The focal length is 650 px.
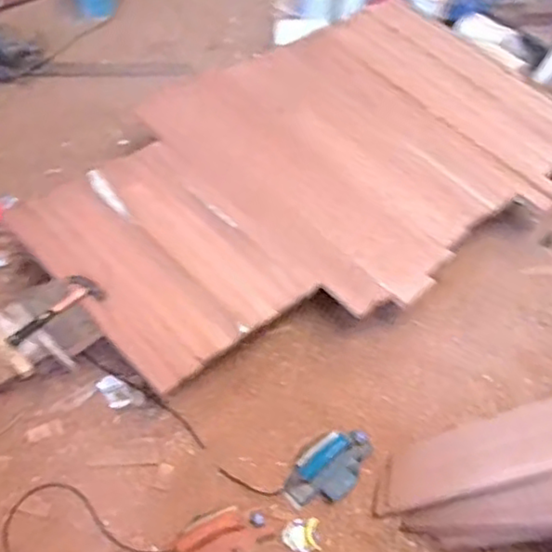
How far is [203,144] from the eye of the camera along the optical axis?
2454mm

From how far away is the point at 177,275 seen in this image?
197.2 cm

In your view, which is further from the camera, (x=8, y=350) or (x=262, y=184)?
(x=262, y=184)

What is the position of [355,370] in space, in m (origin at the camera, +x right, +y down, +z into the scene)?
(0.237, 0.286, 1.956)

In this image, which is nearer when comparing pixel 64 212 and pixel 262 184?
pixel 64 212

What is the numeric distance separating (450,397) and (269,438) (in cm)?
60.5

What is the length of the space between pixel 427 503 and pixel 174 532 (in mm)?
659

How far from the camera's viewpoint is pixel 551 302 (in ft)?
7.358

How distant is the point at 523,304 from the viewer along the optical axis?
2.207 metres

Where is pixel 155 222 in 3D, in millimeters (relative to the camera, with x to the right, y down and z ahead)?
(-392, -169, 2121)

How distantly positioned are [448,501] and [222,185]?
1.285 m

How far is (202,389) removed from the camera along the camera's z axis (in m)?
1.883

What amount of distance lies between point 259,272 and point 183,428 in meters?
0.549

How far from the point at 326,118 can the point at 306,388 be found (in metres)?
1.213

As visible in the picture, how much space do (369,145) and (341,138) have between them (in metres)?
0.110

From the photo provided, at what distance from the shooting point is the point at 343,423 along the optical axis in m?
1.878

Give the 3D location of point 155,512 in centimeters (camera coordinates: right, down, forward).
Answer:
(-30.3, 59.6, 155.4)

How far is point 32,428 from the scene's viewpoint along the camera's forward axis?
5.546ft

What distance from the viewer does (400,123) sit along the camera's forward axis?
8.981 feet

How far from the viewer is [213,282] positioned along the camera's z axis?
6.560ft

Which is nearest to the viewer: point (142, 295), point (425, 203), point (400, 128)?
point (142, 295)

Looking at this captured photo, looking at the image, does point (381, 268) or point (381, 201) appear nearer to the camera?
point (381, 268)

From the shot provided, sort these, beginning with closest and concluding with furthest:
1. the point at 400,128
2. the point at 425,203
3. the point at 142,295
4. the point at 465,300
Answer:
the point at 142,295 < the point at 465,300 < the point at 425,203 < the point at 400,128
